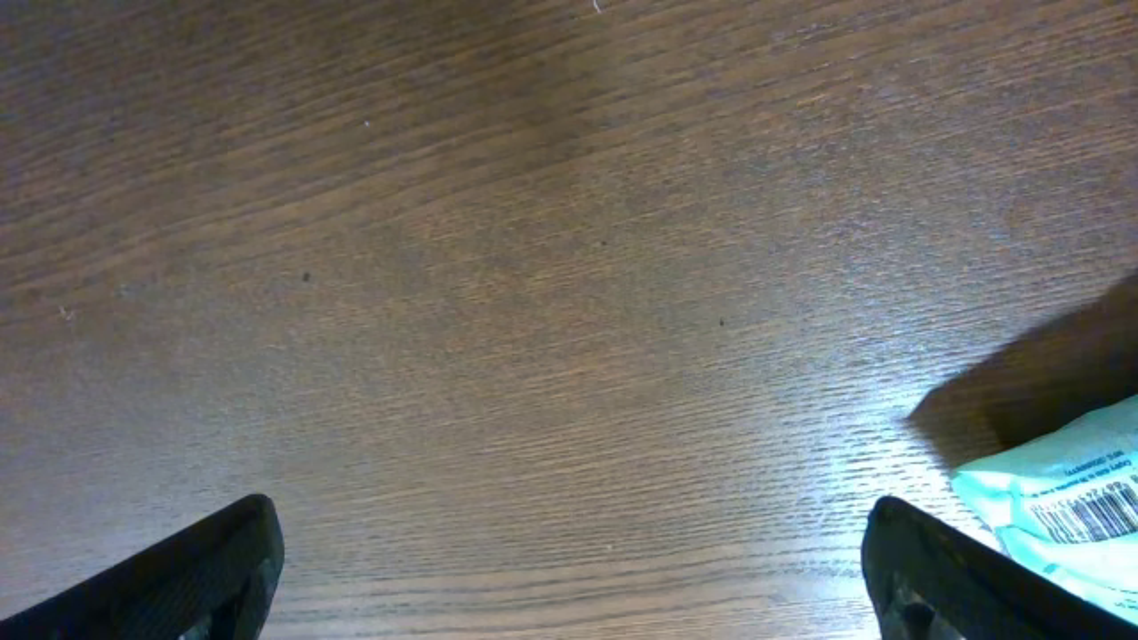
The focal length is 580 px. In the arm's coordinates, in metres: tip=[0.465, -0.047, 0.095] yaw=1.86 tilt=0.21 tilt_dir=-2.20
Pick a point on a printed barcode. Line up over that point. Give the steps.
Printed barcode: pixel (1096, 516)
Going straight down, the gripper lands at: (603, 344)
Error right in the picture ≈ 0.133 m
Error up in the picture ≈ -0.031 m
Picture right, in the arm's axes = (cos(yaw), sin(yaw)) = (cos(1.86), sin(1.86)) = (-0.285, 0.958)
Picture up, in the arm's axes = (-sin(yaw), cos(yaw)) = (-0.958, -0.285)
Move = error right · picture right + error up · picture up = 0.133 · (-0.285, 0.958) + (-0.031) · (-0.958, -0.285) = (-0.008, 0.136) m
New position = tip + move = (0.465, -0.047) + (-0.008, 0.136) = (0.457, 0.089) m
Distance to move = √((-0.008)² + 0.136²) = 0.136 m
Lined up before moving (within 0.02 m)? 0.136 ≥ 0.02, so no
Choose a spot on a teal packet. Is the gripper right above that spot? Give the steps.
Teal packet: pixel (1049, 491)
Going straight down, the gripper lands at: (603, 344)
Error right in the picture ≈ 0.125 m
Error up in the picture ≈ -0.028 m
Picture right, in the arm's axes = (cos(yaw), sin(yaw)) = (cos(1.86), sin(1.86)) = (-0.285, 0.958)
Picture up, in the arm's axes = (-sin(yaw), cos(yaw)) = (-0.958, -0.285)
Move = error right · picture right + error up · picture up = 0.125 · (-0.285, 0.958) + (-0.028) · (-0.958, -0.285) = (-0.009, 0.128) m
New position = tip + move = (0.465, -0.047) + (-0.009, 0.128) = (0.456, 0.081) m
Distance to move = √((-0.009)² + 0.128²) = 0.128 m
Lined up (within 0.02 m)? 0.128 ≥ 0.02, so no
